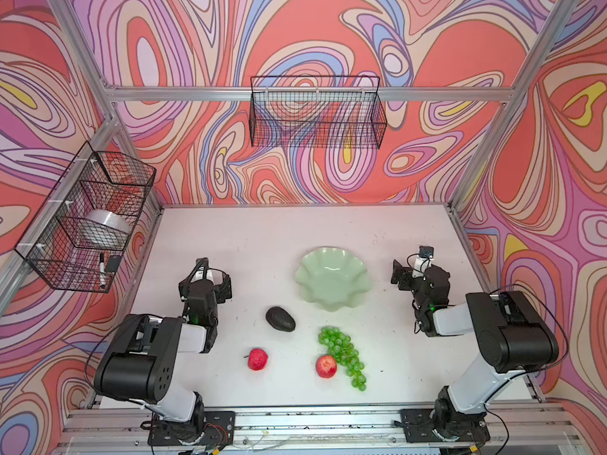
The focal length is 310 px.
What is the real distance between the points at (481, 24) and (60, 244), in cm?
117.7
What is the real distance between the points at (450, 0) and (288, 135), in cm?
55.2
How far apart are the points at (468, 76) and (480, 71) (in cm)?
3.1
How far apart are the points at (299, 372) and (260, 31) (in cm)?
91.0
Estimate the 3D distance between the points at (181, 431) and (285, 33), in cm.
100.7
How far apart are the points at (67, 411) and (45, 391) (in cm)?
9.9
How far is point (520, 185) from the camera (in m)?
0.92
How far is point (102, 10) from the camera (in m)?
0.77
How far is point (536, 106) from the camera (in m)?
0.87
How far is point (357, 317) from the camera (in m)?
0.94
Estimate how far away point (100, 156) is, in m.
0.84
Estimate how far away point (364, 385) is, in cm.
81.0
